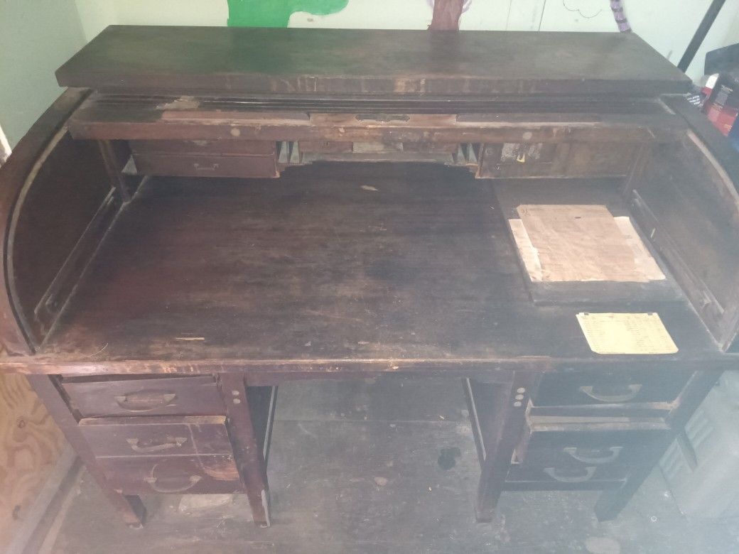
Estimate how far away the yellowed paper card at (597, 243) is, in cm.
120.0
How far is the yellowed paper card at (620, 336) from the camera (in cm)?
102.0
